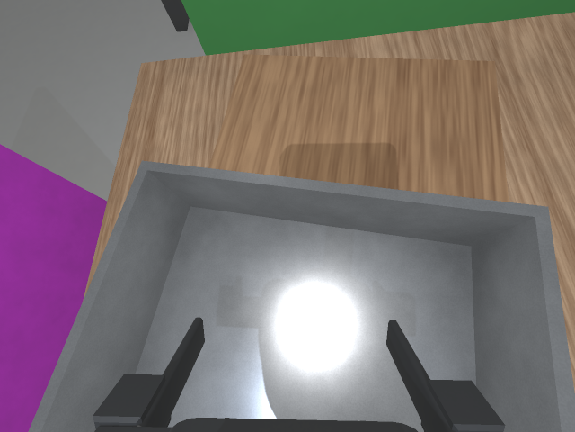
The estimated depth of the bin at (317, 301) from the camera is 7.3 inches.
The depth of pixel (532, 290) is 5.0 inches.
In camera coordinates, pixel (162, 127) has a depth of 10.3 inches.
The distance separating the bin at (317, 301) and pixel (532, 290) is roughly 4.5 inches.
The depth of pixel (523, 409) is 4.8 inches.
